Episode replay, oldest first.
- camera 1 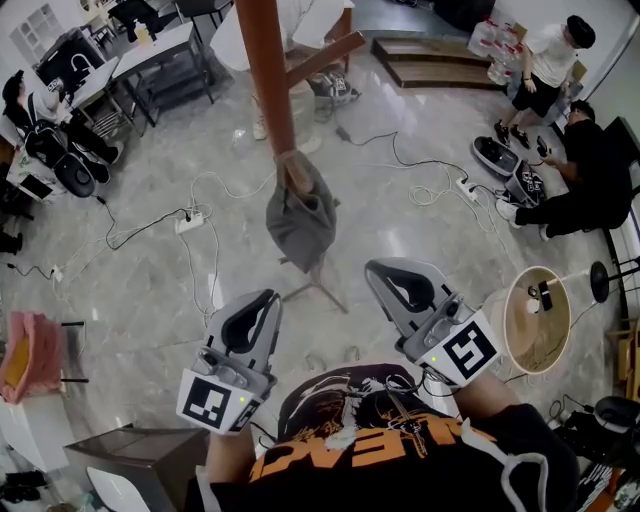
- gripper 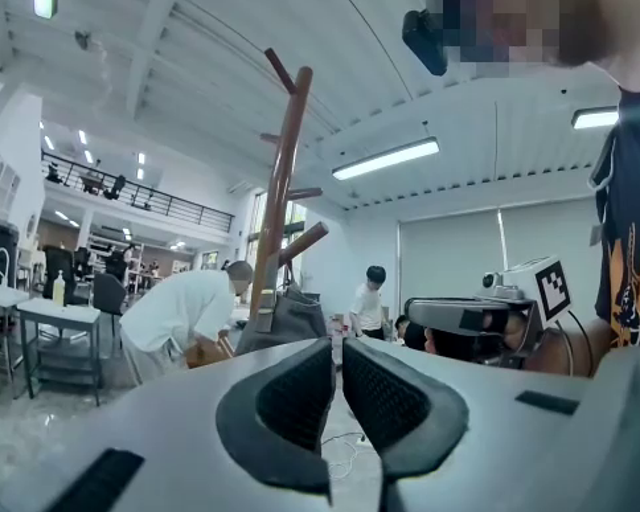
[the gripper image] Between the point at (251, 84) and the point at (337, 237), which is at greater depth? The point at (337, 237)
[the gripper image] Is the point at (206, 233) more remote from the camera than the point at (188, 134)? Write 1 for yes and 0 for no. 1
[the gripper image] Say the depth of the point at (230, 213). 408 centimeters
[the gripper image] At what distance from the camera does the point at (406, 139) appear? 196 centimeters
